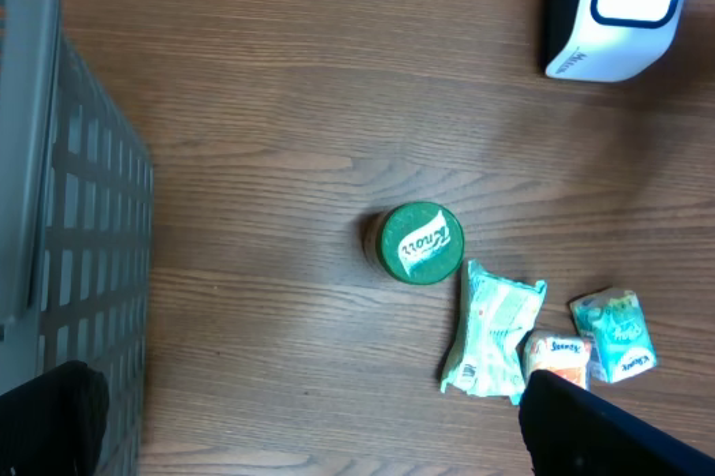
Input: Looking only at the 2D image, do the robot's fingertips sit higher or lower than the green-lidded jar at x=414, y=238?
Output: The robot's fingertips are lower in the 2D image.
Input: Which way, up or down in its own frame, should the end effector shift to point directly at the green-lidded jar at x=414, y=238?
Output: The gripper should go down.
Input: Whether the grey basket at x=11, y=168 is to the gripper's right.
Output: No
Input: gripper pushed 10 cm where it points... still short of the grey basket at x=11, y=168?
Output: No
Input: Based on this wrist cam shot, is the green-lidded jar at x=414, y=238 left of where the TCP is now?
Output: No
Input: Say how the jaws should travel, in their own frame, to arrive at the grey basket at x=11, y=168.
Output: Shift 0.099 m to the left, 0.026 m up and 0.072 m forward.
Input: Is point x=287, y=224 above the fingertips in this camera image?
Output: Yes.
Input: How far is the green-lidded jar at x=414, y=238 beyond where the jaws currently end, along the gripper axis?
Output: I'd say 0.229 m.
